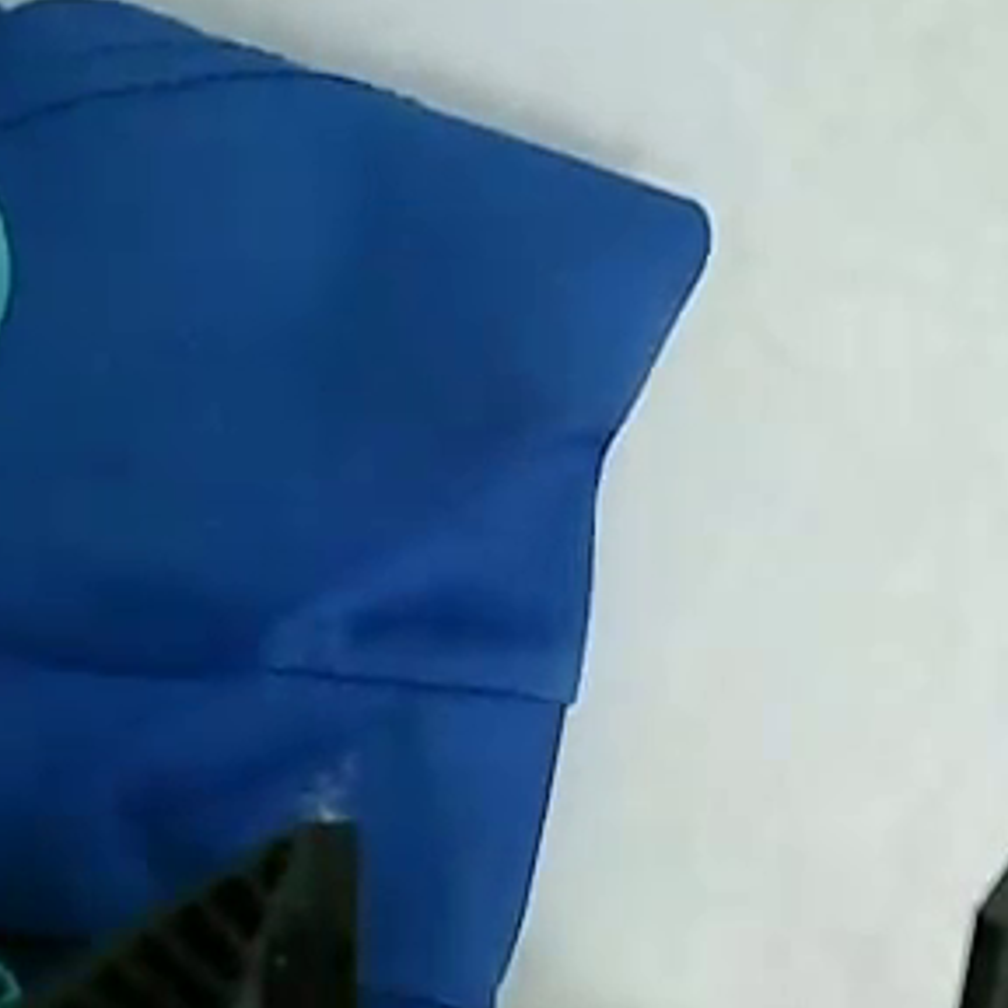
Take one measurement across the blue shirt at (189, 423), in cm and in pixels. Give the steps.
Real size ≈ 9.6 cm
Endpoints: (40, 962), (289, 65)
Apparent size = √((289 - 40)² + (962 - 65)²) = 931 px
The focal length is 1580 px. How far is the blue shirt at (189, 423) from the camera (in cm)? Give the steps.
Distance = focal length · real size / apparent size = 1580 · 9.6 / 931 = 16.3 cm
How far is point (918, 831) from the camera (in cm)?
19.5
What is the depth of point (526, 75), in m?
0.174
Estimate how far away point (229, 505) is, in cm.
15.7
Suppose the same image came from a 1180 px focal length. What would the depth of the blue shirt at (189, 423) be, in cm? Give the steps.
Distance = focal length · real size / apparent size = 1180 · 9.6 / 931 = 12.2 cm
